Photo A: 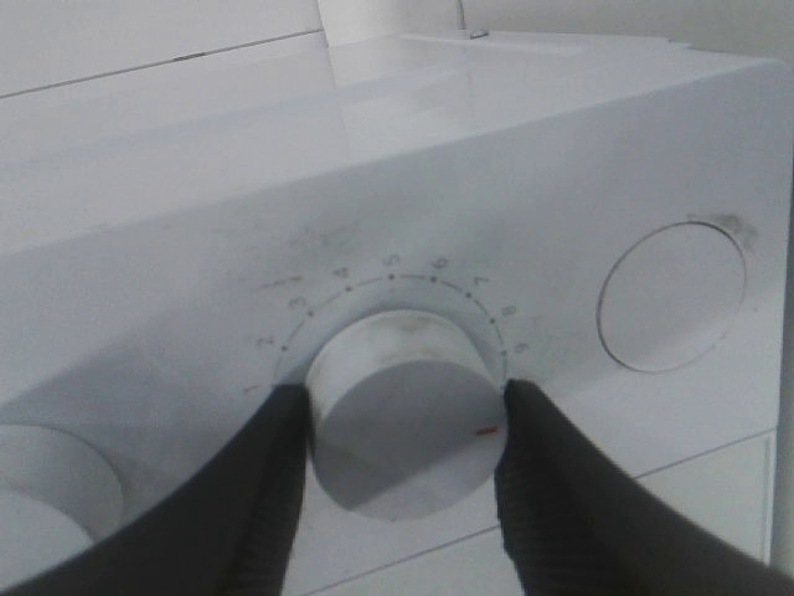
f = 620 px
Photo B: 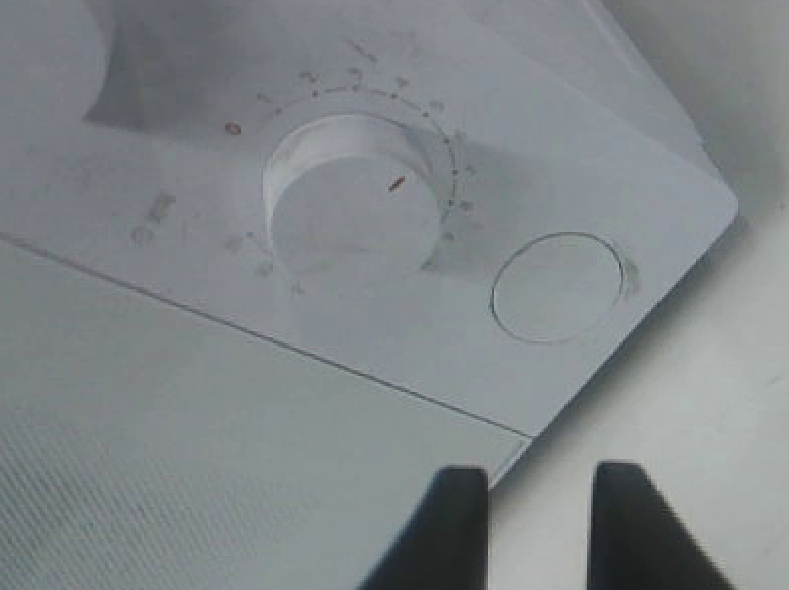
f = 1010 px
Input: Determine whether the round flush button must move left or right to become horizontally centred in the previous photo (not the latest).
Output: left
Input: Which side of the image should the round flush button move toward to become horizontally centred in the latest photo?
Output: left
